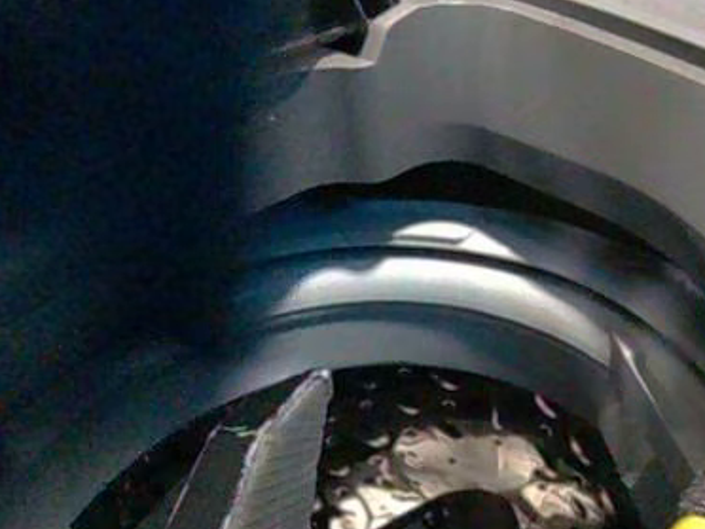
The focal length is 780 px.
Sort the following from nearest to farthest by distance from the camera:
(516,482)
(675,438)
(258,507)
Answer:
(258,507), (675,438), (516,482)

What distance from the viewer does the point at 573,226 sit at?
1.415 feet

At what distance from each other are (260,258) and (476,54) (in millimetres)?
166

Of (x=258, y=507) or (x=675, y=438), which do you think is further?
(x=675, y=438)

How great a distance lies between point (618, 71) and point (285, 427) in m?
0.304

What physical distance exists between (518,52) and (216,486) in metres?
0.344

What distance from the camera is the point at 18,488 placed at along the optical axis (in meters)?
0.407

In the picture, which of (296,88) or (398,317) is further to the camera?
(398,317)

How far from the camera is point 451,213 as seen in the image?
1.510 ft

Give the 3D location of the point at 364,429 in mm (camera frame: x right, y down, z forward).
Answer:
(11, 132, 617)

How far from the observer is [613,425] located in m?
0.446

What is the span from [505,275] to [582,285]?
1.96 inches

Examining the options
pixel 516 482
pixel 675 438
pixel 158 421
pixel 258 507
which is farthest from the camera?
pixel 516 482

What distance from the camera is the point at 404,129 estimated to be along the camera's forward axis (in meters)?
0.415

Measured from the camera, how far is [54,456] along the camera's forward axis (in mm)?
423

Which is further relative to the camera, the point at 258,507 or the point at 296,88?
the point at 296,88

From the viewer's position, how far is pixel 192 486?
0.086 metres

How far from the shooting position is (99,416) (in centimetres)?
43.6

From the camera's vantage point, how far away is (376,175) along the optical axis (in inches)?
16.79

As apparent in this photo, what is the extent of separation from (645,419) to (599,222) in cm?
11.3

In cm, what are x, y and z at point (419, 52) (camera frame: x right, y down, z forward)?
(3.5, -10.9, 39.8)

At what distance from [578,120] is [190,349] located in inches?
9.90

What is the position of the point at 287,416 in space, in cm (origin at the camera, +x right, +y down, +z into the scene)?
(-0.8, 1.9, 9.7)
